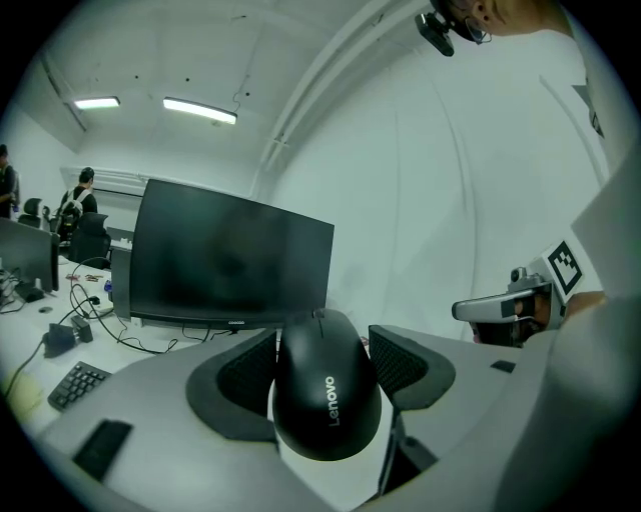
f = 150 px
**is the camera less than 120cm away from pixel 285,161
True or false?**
False

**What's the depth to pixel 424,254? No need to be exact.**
50cm

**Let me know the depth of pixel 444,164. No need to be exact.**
45cm

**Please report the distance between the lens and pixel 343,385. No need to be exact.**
6cm

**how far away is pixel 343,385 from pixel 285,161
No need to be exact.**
335cm

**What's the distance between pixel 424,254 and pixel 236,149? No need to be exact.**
353cm

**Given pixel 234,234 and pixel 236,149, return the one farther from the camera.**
Pixel 236,149

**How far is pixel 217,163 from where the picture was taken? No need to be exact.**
228cm

